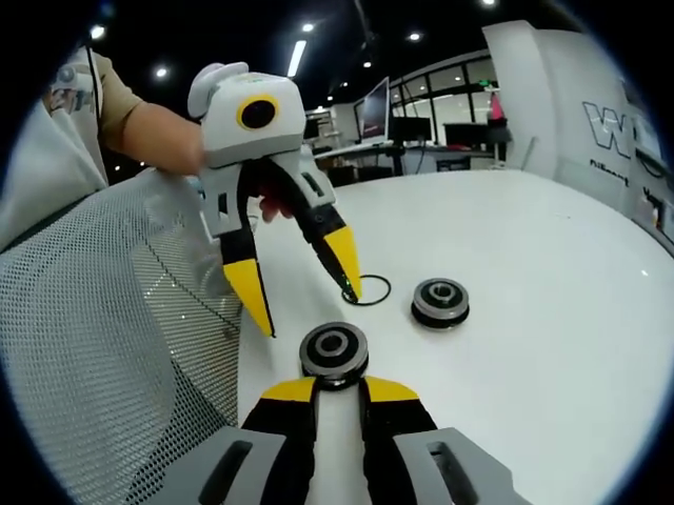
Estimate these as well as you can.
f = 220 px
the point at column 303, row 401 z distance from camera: 8 centimetres
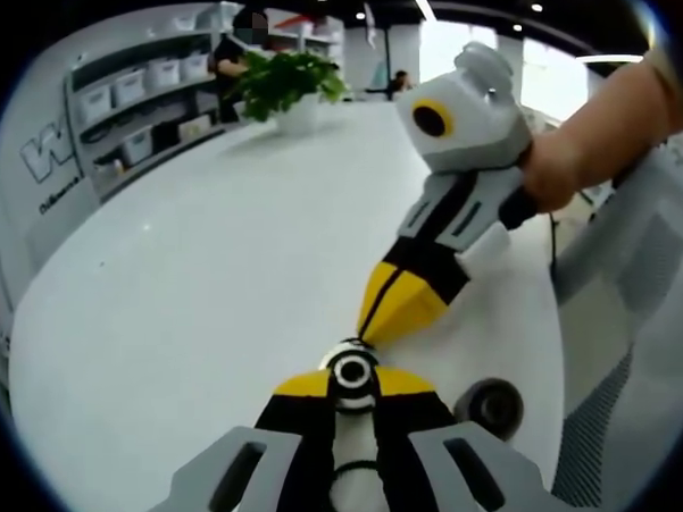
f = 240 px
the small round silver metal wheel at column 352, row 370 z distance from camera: 12 centimetres
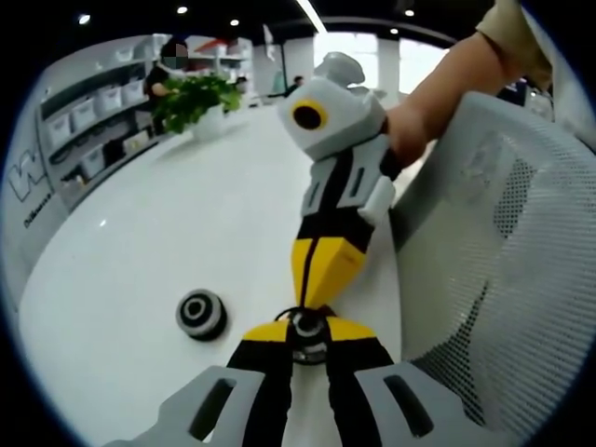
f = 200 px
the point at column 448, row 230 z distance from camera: 16 centimetres
